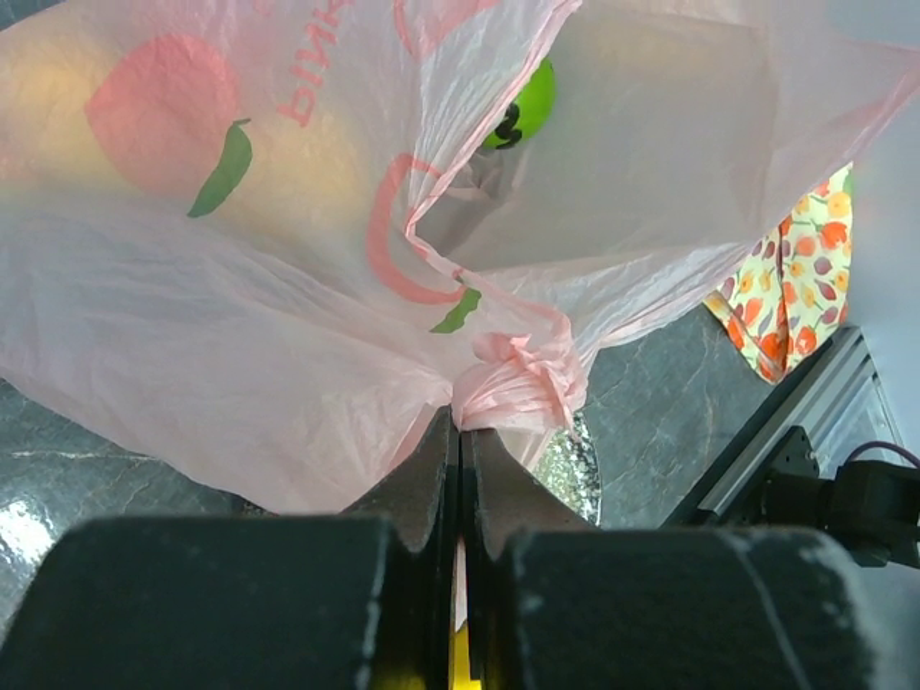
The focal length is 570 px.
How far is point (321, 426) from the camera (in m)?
0.27
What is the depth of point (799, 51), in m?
0.28
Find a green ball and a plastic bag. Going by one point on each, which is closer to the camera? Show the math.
Green ball: pixel (528, 111), depth: about 38.1 cm
Plastic bag: pixel (227, 298), depth: about 28.8 cm
Comparison: 28.8 < 38.1
Closer: plastic bag
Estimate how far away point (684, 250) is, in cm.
26.4
